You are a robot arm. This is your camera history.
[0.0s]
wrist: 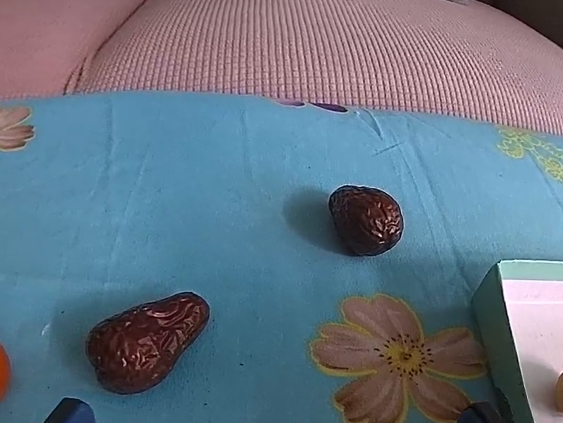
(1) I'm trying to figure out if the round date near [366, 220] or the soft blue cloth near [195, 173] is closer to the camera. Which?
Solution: the round date
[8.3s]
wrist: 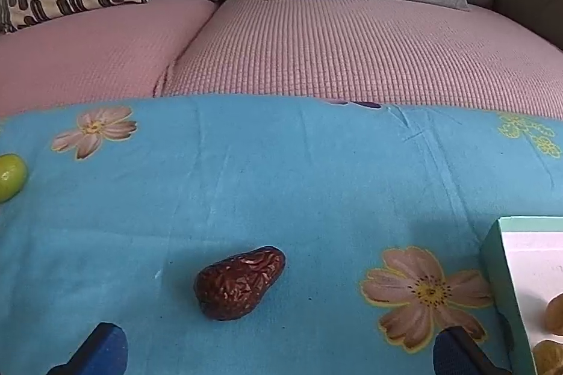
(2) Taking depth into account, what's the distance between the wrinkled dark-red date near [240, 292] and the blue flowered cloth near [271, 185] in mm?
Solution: 101 millimeters
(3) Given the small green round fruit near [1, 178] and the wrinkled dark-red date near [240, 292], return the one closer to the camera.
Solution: the wrinkled dark-red date
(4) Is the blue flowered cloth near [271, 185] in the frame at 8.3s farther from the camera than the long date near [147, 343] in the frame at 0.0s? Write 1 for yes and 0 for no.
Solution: 1
